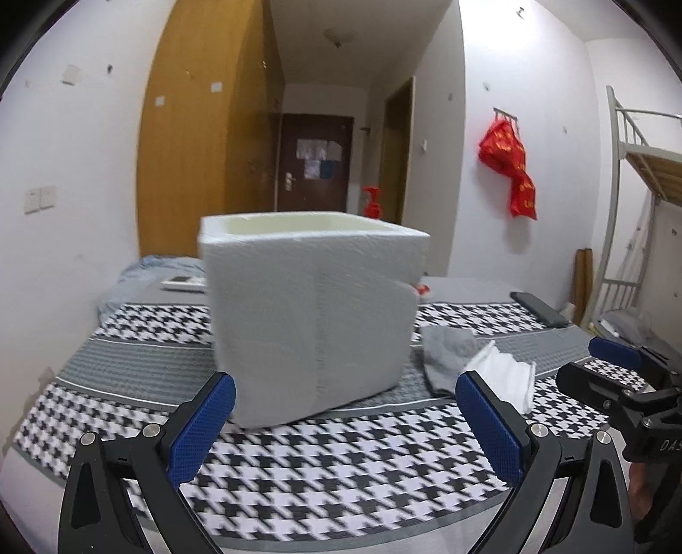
What depth would a depth sensor at the camera report for pixel [544, 209]?
Answer: ~4.6 feet
Pixel [500, 277] closer than 10 feet to the lens? Answer yes or no.
Answer: Yes
I need to know which of pixel [510, 140] and pixel [455, 486] is farther from the camera.
Answer: Pixel [510, 140]
Pixel [510, 247] closer than 9 feet to the lens? Answer yes or no.
Answer: Yes
